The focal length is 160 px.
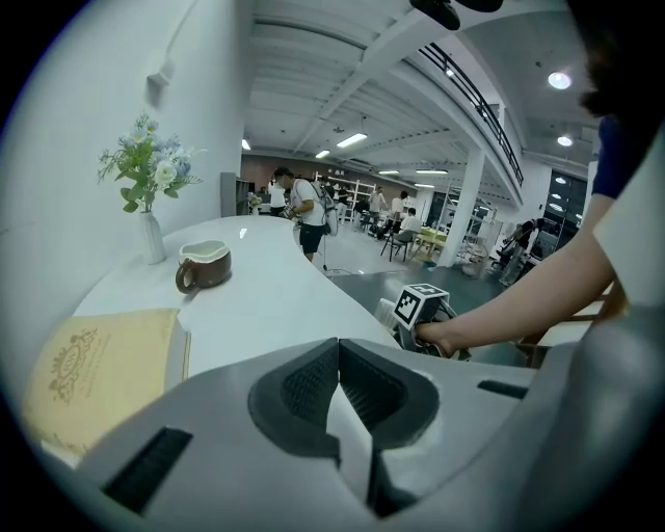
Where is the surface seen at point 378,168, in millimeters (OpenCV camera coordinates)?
(1444, -3118, 4639)

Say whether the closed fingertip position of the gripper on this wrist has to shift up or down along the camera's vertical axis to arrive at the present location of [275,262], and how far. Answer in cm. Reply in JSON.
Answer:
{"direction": "up", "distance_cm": 5.5}

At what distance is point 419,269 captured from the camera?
258.8cm

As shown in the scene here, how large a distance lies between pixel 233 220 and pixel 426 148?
4287mm

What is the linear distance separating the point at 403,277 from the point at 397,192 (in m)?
3.668

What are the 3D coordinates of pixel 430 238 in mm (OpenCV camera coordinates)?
(2044, -527, 3038)

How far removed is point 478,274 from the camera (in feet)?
8.546

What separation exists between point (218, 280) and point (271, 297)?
0.109 metres

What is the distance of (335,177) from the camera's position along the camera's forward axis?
4709 mm

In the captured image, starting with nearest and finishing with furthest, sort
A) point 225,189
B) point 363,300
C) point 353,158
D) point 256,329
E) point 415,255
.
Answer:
point 256,329 < point 225,189 < point 363,300 < point 415,255 < point 353,158

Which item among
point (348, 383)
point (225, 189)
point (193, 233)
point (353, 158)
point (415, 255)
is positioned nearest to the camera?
point (348, 383)

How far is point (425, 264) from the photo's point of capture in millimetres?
2855

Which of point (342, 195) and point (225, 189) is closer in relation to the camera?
point (225, 189)

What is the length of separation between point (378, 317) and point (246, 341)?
0.351 meters

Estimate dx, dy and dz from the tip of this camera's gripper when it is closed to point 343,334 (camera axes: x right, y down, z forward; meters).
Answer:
(0.004, 0.051, 0.108)

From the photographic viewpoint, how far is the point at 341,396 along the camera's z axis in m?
0.137

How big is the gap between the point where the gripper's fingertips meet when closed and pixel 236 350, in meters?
0.149

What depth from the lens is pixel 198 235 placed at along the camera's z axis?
0.469m

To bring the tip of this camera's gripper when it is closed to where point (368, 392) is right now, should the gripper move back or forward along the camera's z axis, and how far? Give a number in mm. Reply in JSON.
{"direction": "back", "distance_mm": 36}

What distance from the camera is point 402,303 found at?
283 millimetres

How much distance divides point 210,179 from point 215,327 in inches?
47.49

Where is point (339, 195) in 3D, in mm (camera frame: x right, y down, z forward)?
(135, -2127, 4731)

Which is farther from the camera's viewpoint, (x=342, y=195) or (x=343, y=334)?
(x=342, y=195)

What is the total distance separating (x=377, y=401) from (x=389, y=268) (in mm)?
2885

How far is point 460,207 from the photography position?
7.737ft

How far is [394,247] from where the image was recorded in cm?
369.4

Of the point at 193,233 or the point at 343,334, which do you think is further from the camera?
the point at 193,233
